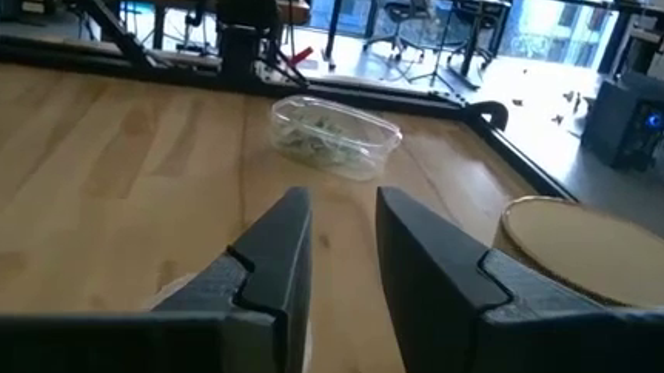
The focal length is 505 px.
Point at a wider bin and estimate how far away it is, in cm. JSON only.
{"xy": [338, 134], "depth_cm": 54.6}
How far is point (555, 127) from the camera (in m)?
3.87
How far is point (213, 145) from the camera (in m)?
0.56
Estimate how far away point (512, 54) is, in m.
4.64
